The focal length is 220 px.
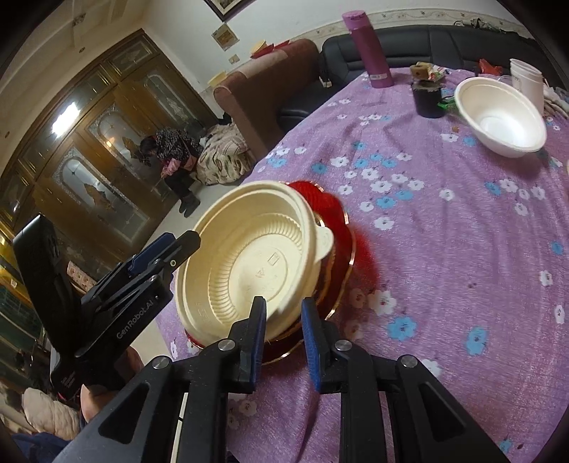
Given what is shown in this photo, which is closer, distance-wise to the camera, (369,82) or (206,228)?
(206,228)

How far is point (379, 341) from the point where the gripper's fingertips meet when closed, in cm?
9.0

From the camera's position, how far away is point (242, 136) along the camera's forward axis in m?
1.364

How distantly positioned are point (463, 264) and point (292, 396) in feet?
0.619

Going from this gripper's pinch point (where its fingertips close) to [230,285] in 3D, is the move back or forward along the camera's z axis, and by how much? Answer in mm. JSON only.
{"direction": "forward", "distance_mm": 70}

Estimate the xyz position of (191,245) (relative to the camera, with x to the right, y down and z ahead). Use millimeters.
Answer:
(-75, 0, 173)

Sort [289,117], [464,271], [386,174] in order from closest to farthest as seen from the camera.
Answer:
[464,271] → [386,174] → [289,117]

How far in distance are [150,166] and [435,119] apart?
3126 mm

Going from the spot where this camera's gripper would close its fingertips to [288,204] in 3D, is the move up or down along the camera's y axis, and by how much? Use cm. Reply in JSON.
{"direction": "up", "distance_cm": 7.0}

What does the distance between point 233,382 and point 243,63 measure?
272.3cm

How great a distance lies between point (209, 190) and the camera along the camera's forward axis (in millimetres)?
2365

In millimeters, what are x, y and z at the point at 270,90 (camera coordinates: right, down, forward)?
(-64, -1007, 1156)

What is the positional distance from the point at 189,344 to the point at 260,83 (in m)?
1.423

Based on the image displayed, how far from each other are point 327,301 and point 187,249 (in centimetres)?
11.7

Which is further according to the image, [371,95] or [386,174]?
[371,95]

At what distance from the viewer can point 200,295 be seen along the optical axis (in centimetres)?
19.2

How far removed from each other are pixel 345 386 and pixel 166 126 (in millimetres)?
3330

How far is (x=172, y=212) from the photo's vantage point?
8.881 feet

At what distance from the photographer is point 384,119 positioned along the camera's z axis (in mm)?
309

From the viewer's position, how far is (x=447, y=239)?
6.46 inches

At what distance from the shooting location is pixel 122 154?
2115 mm

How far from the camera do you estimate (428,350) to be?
0.126 meters

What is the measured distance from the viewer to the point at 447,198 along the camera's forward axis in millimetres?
183

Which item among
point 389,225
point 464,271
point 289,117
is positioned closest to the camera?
point 464,271

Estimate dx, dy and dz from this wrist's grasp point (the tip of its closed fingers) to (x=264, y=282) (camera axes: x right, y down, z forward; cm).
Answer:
(-1.5, -0.6, 5.2)

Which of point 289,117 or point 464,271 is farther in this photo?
point 289,117

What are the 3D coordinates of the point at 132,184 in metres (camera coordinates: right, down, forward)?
(-1.976, -0.817, 2.352)
